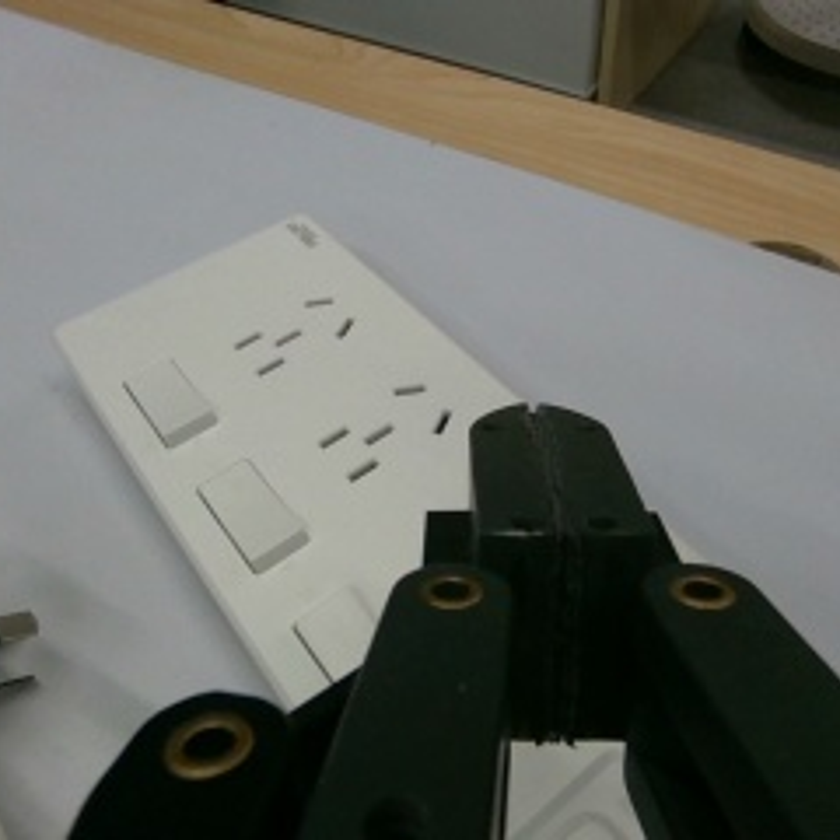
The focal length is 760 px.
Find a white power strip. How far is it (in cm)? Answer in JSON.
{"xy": [285, 397], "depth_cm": 19.4}
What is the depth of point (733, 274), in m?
0.258
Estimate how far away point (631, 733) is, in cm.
7.8
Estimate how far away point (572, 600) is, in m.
0.078
